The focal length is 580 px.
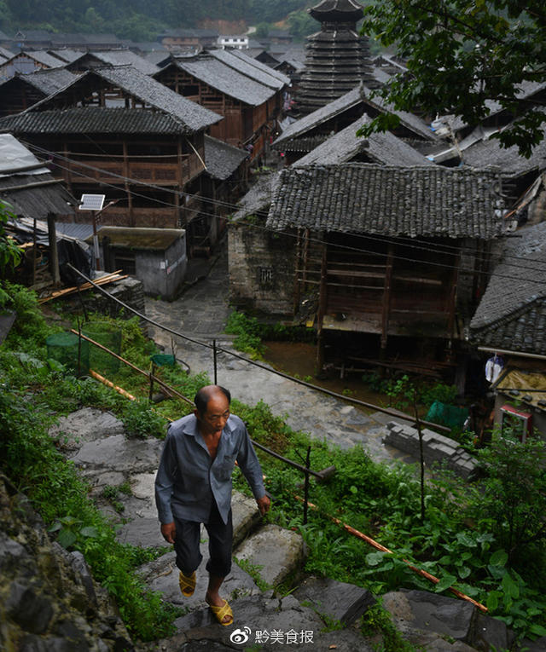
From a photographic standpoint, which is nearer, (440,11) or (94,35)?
(440,11)

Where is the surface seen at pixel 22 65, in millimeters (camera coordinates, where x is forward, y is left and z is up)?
(46000, 20003, 20855)

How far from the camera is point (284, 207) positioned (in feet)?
54.5

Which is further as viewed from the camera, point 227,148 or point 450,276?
point 227,148

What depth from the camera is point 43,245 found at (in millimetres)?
13828

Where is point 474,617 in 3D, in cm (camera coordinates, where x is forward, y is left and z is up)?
(531, -186, -269)

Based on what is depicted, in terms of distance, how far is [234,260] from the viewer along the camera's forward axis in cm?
2231

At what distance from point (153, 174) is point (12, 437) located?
2173 cm

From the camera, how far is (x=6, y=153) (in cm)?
1258

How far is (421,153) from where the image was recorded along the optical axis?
1178 inches

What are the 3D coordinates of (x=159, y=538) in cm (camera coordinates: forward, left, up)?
(552, 109, -203)

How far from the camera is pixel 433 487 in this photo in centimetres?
847

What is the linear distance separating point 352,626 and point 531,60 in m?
6.58

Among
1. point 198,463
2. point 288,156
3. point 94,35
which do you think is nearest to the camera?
point 198,463

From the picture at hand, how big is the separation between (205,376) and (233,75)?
33.3 metres

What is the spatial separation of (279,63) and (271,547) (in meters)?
68.6

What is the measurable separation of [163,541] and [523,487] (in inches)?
157

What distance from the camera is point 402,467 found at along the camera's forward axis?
9352 millimetres

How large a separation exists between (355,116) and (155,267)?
12.9 metres

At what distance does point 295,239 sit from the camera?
21.4m

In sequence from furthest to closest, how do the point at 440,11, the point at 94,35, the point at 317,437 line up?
the point at 94,35, the point at 317,437, the point at 440,11

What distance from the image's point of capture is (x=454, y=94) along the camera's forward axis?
770 cm

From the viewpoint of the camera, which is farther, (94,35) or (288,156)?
(94,35)
